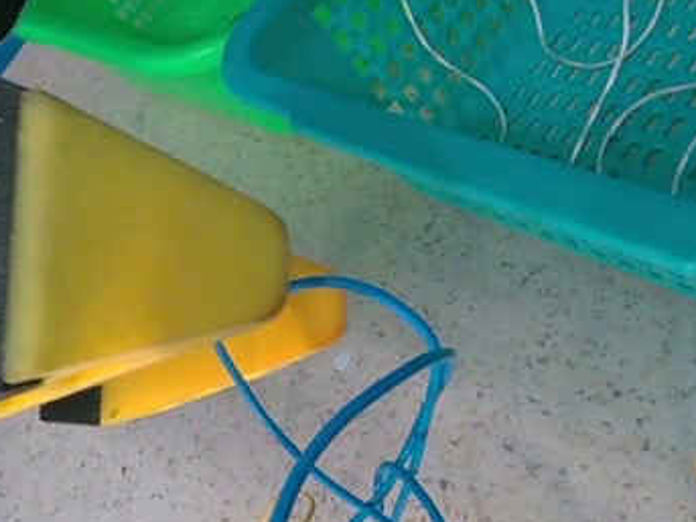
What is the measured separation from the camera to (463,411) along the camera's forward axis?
30.2 cm

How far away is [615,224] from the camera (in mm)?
193

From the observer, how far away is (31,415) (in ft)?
1.329

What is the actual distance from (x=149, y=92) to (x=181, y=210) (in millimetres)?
449

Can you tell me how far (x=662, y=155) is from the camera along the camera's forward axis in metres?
0.322

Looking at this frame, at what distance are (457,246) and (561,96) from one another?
80 mm

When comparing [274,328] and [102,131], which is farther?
[274,328]

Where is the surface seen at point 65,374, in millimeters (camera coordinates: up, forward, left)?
(-13, 89, 33)

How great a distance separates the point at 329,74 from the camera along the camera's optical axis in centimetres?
32.5

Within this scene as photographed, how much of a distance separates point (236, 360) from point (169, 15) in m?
0.420

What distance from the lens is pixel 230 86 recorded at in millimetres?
295

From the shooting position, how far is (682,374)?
10.83 inches

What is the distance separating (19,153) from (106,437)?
1.021 ft

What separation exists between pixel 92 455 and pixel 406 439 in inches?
6.42

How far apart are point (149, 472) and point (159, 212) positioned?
0.281 meters

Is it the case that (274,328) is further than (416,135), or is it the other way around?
(416,135)

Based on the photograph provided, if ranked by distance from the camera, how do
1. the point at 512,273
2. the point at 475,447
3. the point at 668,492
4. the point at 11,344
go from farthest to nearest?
the point at 512,273 > the point at 475,447 > the point at 668,492 > the point at 11,344

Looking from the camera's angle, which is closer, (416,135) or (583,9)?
(416,135)

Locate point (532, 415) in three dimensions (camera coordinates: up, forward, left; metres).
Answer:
(-0.055, 0.289, -0.065)

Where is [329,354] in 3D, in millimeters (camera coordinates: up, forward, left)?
(-40, 343, 8)

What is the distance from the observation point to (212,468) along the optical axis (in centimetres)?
33.7

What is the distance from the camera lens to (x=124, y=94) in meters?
0.536

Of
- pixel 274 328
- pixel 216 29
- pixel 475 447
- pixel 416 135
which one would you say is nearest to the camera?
pixel 274 328
